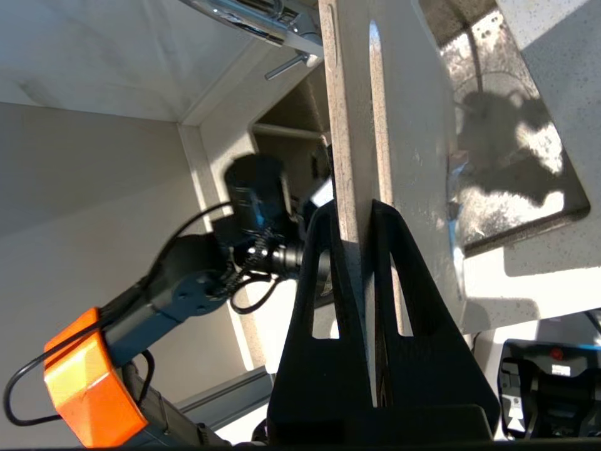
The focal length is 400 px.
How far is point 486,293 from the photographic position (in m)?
0.521

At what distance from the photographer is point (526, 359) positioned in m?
1.070

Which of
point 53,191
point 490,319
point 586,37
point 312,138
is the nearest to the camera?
point 586,37

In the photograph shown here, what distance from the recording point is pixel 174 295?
0.390 metres

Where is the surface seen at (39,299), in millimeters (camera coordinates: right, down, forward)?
(-437, 124, 681)

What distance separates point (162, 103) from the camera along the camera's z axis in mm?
920

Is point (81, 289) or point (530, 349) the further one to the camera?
point (530, 349)

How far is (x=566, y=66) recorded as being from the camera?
442 mm

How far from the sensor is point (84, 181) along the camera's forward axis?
80.6 cm

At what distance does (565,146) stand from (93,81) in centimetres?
80.4

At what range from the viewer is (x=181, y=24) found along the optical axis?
0.698 metres

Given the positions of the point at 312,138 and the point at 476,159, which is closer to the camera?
the point at 476,159

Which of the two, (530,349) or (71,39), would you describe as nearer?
(71,39)

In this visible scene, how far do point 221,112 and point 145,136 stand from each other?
0.605 ft

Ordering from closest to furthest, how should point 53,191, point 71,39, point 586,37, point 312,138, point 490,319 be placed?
point 586,37, point 490,319, point 71,39, point 53,191, point 312,138

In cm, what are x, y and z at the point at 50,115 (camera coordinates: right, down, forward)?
(-49.7, -21.8, 80.9)

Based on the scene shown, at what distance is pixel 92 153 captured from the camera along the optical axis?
33.14 inches

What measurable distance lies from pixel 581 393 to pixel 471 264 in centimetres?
74.5

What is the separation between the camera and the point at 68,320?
2.294ft

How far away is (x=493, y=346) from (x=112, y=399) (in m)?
1.077

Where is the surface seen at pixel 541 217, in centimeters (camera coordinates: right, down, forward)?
(29.1, -1.0, 46.9)

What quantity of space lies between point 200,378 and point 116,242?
32.0 centimetres

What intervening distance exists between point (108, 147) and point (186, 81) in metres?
0.220
